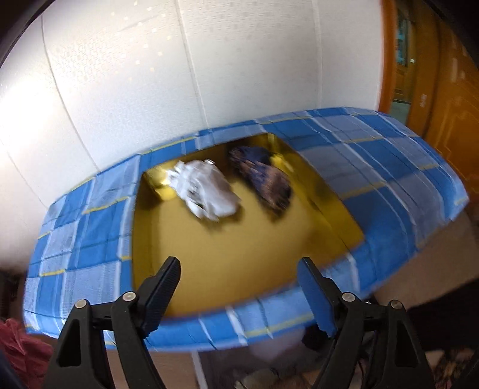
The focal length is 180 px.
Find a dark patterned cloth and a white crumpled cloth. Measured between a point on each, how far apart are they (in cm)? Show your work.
Dark patterned cloth: at (263, 176), depth: about 26.6 cm
White crumpled cloth: at (207, 188), depth: about 26.6 cm
Gap across the image: about 8.5 cm
Depth gap = 26.6 - 26.6 = 0.0 cm
Straight-line distance = sqrt(gap across the image^2 + depth gap^2) = sqrt(8.5^2 + 0.0^2) = 8.5 cm
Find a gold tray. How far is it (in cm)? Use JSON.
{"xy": [239, 248], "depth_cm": 25.2}
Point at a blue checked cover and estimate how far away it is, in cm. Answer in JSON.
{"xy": [383, 179], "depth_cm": 27.3}
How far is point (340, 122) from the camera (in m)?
0.432
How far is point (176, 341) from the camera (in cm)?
18.2
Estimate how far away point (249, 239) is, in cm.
26.0
